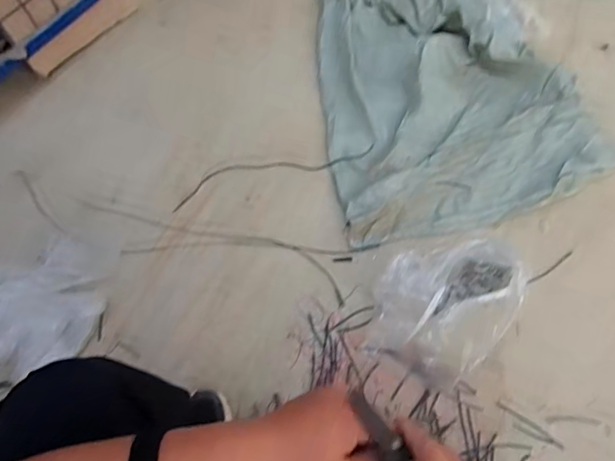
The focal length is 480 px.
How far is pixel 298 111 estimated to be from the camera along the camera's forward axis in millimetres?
1111

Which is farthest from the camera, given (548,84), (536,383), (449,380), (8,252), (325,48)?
(325,48)

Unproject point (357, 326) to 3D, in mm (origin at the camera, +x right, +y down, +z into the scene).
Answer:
(94, 178, 898)

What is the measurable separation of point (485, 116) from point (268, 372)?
739mm

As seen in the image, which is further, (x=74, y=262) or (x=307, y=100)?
(x=307, y=100)

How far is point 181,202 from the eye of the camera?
102.8 cm

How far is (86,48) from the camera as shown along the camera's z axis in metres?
1.246

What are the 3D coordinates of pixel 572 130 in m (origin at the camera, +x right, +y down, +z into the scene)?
(0.584, -0.221, 1.029)

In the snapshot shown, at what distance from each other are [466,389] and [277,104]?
734 mm

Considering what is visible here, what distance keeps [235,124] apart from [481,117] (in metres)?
0.565

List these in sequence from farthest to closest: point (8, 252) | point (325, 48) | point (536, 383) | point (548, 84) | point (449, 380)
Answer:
point (325, 48) > point (548, 84) > point (8, 252) > point (536, 383) > point (449, 380)

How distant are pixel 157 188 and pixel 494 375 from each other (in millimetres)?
764

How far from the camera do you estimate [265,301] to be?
92.4 centimetres

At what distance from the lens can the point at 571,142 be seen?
1.023 metres

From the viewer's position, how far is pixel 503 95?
1109mm

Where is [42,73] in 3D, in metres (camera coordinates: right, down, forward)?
(-0.619, -0.369, 1.171)

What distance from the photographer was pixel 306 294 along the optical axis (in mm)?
932

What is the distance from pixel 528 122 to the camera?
3.487 feet

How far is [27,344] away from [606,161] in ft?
3.777

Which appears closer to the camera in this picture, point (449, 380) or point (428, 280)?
point (449, 380)

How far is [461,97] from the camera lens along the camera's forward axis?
3.636 feet

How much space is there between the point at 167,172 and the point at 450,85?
676 mm
